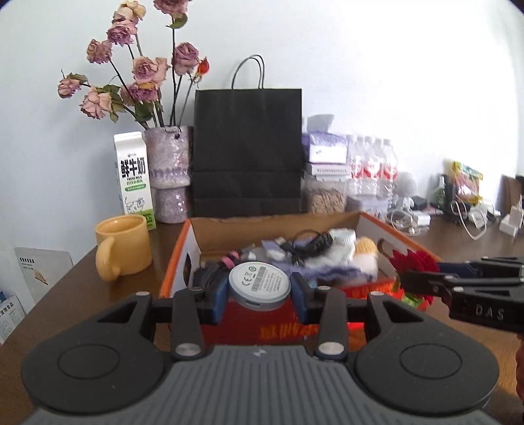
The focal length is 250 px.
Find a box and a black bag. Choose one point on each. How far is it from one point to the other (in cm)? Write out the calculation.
Box: pixel (131, 170), depth ≈ 48.5 cm
Black bag: pixel (248, 133), depth ≈ 53.9 cm
Offset across the image ≈ 27.4 cm
Depth offset = 53.9 − 48.5 = 5.4 cm
Distance = √(offset across the image² + depth offset²) = √(27.4² + 5.4²) = 27.9 cm
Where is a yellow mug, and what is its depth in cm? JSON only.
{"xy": [122, 236], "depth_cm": 33.2}
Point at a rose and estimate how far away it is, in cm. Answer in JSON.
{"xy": [184, 55], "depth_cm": 40.0}
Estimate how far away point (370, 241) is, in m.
0.341
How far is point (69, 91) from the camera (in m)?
0.396
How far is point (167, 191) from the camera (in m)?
0.564
